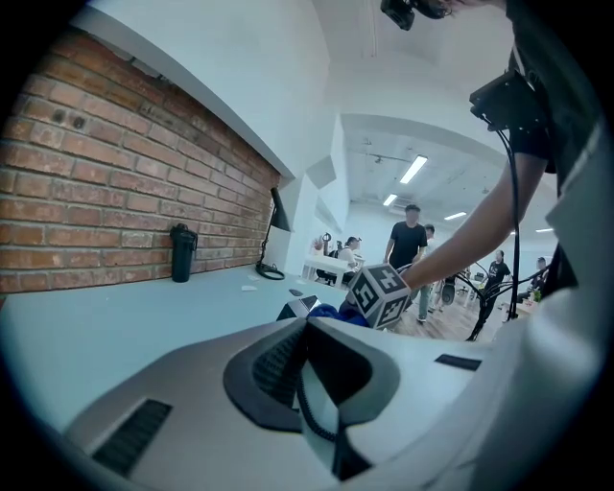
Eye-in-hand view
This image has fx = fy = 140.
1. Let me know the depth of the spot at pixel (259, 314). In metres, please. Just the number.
0.416
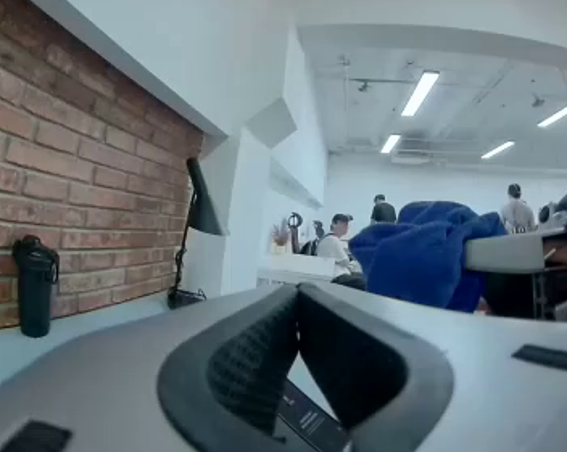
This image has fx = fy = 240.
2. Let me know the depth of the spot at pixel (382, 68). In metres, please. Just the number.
2.829
